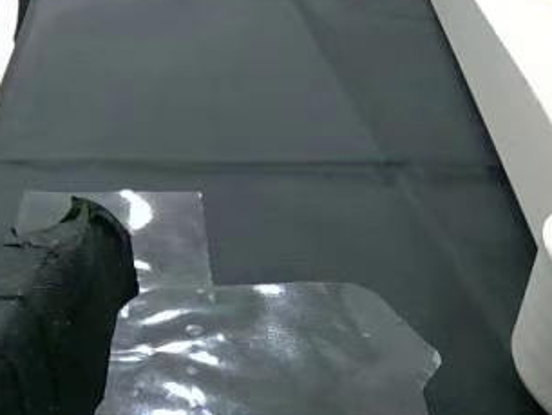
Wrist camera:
Operator: What's the extra depth of pixel (297,13) beyond pixel (355,185)? Use centimeters.
Robot: 16.3 cm.
Operator: What's the extra depth of pixel (301,234) beyond pixel (140,319)? Use centimeters.
Robot: 4.1 cm.
Operator: What's the extra depth of pixel (194,53) beyond pixel (165,256)? Use centimeters.
Robot: 14.1 cm.
Operator: Pixel (549,274): less than 6 cm from camera? (Y/N)
Robot: N.
Operator: how far between pixel (301,234) and pixel (355,185)
Use centimeters.
Robot: 4.0 cm.
